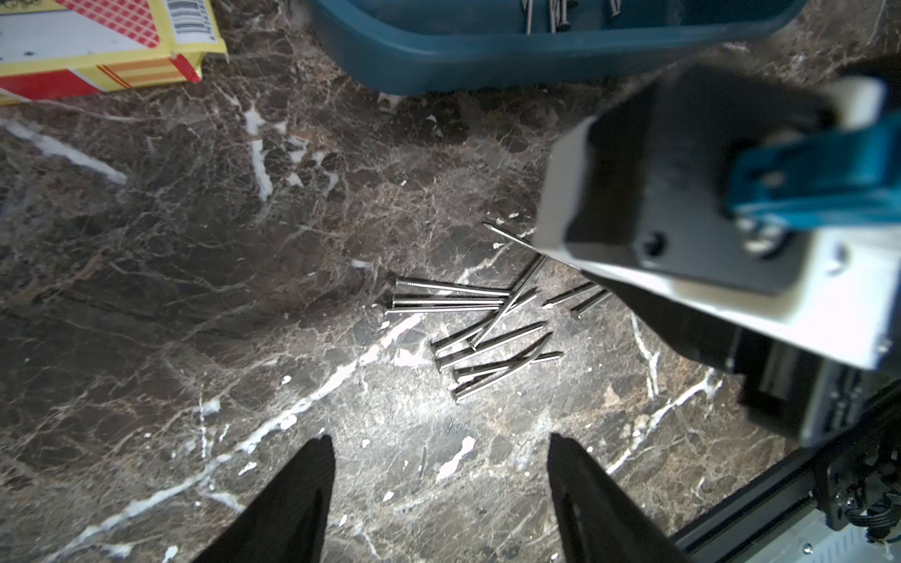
Query: The box @ (x=487, y=54) — how much sideways and how much up or down to line up, in centimeters? Roughly is fine.
Result: Shift 2 centimeters right and 10 centimeters up.
Query: Along the approach direction, how far must the gripper still advance to reach the box @ (x=487, y=54), in centimeters? Roughly is fine.
Result: Something like 6 centimeters.
